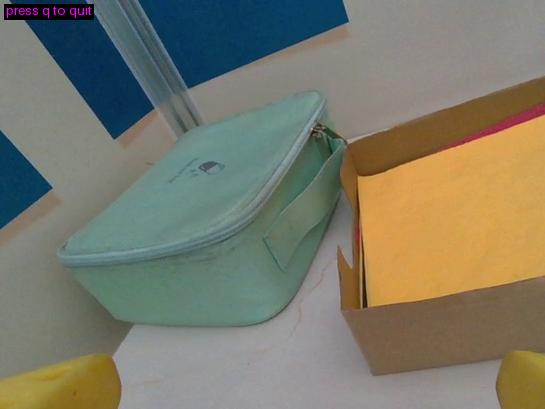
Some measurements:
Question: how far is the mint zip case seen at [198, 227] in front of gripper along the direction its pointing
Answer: 17.1 centimetres.

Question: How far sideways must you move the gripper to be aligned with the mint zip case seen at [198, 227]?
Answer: 7.4 centimetres left.

